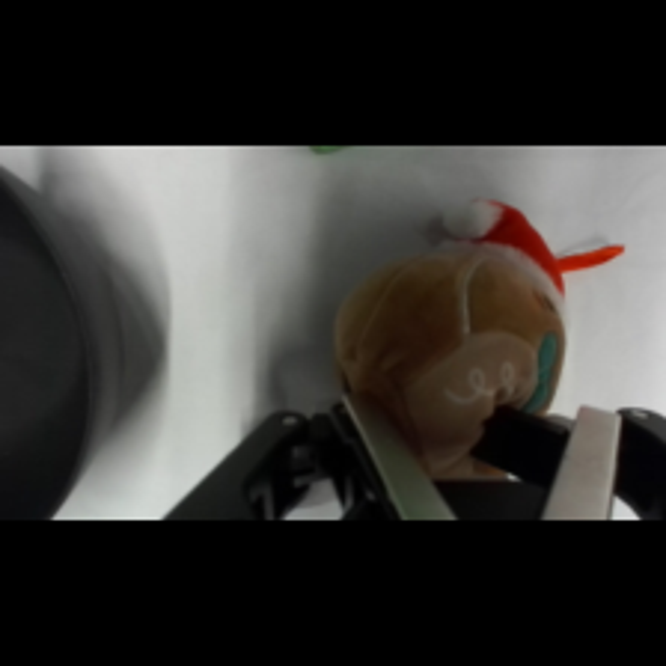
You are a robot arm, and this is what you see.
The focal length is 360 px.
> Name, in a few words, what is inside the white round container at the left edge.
The container is dark, not white, and no contents are visible.
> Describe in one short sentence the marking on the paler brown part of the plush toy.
It has a light, curly looping line stitched or drawn on it.
> How far is the point at (622,227) from me, looking through this camera?
Along the camera's viewing axis, the point at (622,227) is 17.8 centimeters out.
> From the camera, how far is the point at (447,349)?
Seen from the camera, the point at (447,349) lies at a depth of 10.7 centimeters.
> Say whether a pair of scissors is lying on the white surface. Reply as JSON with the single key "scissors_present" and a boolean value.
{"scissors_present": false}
> At what distance from the camera does the large dark round bowl at (60,343) appear?
From the look of it, the large dark round bowl at (60,343) is 17.7 centimeters from the camera.
